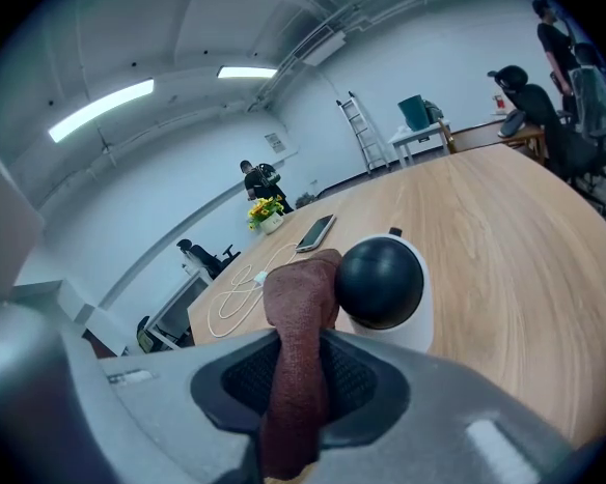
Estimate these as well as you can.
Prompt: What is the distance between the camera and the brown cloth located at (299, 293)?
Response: 0.3 ft

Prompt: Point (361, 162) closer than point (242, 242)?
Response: No

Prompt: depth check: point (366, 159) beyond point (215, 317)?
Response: Yes

